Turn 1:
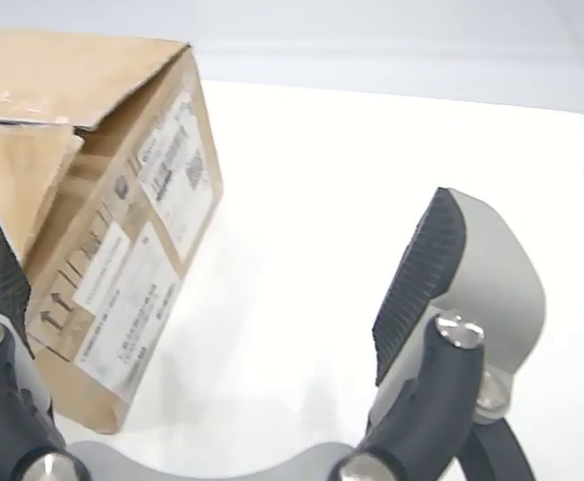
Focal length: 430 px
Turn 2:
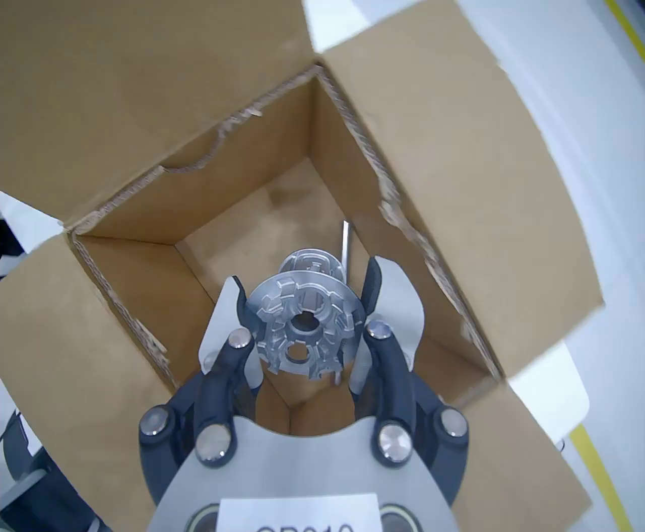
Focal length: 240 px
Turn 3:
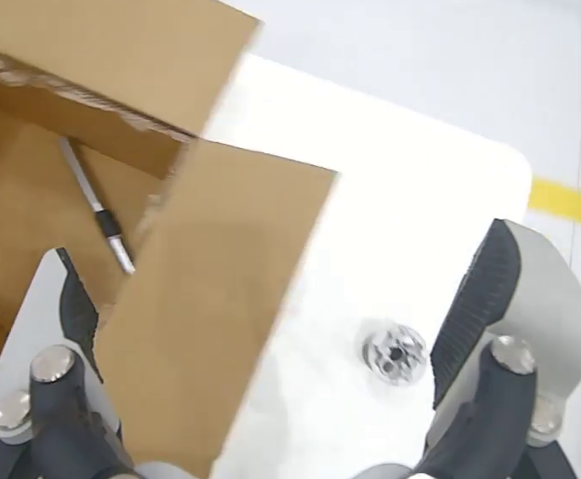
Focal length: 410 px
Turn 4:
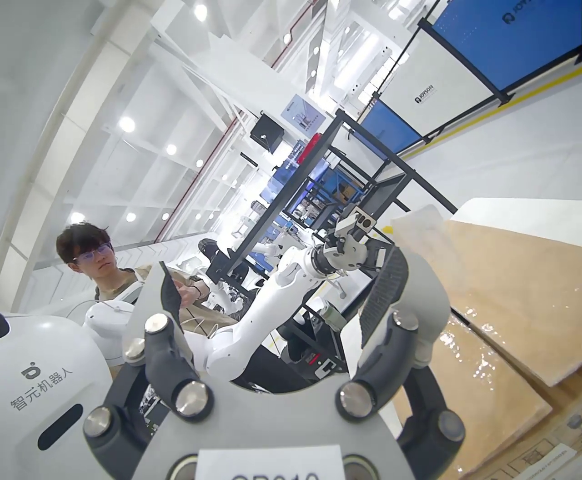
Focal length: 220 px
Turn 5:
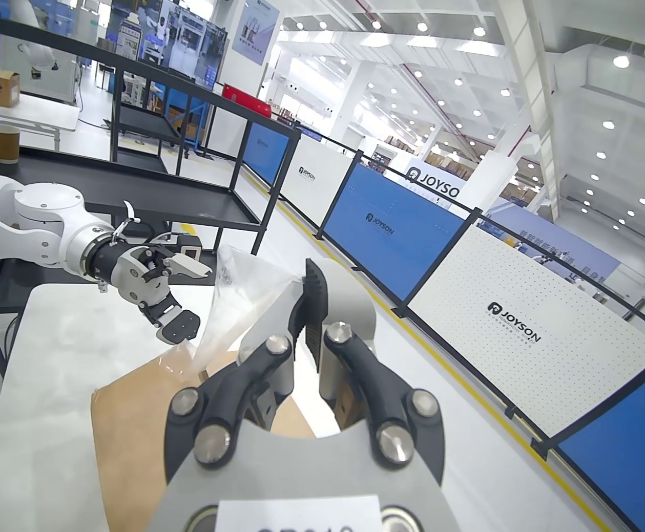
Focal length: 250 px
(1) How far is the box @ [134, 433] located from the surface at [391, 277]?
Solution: Just about 7.6 feet.
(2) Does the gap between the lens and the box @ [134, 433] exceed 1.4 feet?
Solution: nope
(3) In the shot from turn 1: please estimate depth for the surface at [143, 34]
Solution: I'd say 5.2 feet.
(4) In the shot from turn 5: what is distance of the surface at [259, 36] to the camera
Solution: Around 8.0 feet.
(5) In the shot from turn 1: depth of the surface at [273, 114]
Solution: I'd say 1.5 feet.
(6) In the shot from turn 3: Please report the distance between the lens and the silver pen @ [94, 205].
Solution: 1.5 feet from the camera.
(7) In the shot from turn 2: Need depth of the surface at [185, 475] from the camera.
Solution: That's 0.2 feet.
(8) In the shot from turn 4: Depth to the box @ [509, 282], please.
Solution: That's 0.7 feet.
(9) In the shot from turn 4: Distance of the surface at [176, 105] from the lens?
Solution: Around 13.3 feet.
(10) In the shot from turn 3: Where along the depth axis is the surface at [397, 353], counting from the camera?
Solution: Looks like 1.3 feet.
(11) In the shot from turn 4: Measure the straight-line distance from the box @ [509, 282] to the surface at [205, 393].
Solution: My estimate is 1.0 feet.
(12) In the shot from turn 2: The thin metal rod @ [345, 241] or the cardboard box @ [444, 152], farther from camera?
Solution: the thin metal rod
